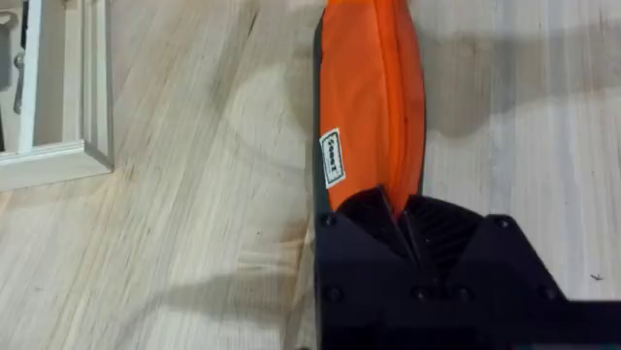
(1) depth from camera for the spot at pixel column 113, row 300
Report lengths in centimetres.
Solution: 25.2 centimetres
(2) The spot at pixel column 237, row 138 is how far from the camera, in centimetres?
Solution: 29.7 centimetres
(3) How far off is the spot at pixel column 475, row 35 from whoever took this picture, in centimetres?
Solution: 34.3 centimetres
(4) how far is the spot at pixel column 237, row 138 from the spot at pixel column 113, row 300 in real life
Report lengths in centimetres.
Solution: 15.2 centimetres
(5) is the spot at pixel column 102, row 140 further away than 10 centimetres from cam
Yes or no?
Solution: yes
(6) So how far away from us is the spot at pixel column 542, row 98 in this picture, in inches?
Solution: 12.6 inches
